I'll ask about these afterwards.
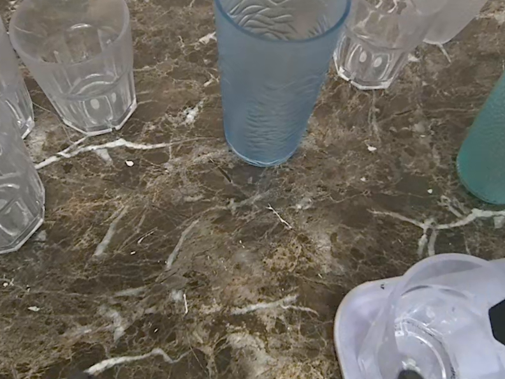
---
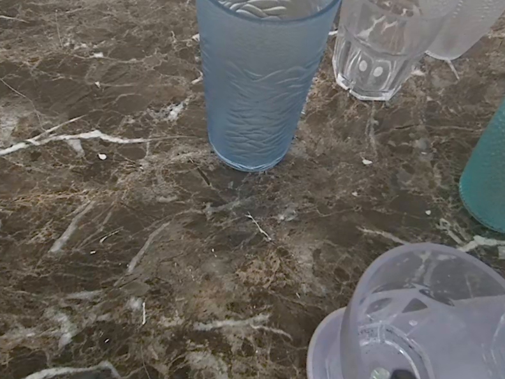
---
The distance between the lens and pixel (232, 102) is 263 mm.
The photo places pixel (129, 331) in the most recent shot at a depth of 267 mm.
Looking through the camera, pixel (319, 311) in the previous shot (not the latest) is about 310 mm away.
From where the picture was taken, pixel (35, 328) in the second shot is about 263 mm away.
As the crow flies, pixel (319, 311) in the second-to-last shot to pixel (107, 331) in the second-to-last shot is 146 mm.
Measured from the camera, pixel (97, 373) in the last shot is 255 mm away.
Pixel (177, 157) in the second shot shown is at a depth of 331 mm.
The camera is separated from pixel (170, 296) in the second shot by 279 mm.
